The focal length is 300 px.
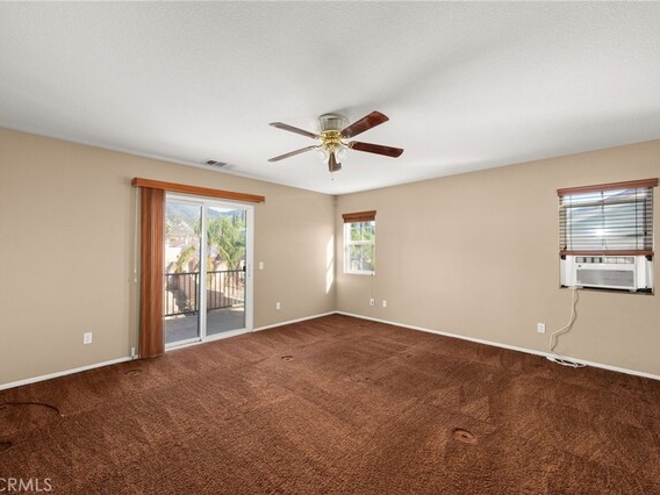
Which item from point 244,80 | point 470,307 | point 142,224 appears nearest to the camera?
point 244,80

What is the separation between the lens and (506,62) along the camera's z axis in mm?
2035

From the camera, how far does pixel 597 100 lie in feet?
8.51

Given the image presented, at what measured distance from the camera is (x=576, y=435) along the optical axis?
239 cm

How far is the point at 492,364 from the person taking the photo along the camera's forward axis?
12.5 ft

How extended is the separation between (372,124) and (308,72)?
591 mm

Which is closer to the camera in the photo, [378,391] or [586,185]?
[378,391]

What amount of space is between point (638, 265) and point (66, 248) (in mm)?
6381

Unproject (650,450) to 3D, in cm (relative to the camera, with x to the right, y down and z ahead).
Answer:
(220, 140, 223)

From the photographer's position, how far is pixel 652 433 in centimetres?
243

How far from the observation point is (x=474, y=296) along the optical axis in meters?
4.74

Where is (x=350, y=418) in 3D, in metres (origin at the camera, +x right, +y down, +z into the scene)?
(0.16, 1.41, 2.52)

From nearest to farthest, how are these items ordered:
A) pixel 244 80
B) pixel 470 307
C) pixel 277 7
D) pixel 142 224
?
pixel 277 7 → pixel 244 80 → pixel 142 224 → pixel 470 307

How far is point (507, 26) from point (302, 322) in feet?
16.4

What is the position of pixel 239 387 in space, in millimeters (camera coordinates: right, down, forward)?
(-919, 1412, 3016)

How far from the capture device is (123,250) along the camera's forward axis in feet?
11.9

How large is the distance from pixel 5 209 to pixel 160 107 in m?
1.96

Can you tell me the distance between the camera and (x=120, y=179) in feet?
11.8

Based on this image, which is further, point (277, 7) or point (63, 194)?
point (63, 194)

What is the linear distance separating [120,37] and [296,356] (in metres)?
3.54

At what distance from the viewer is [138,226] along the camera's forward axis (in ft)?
12.3

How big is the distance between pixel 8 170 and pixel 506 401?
17.3ft

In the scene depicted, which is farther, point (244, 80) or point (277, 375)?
point (277, 375)
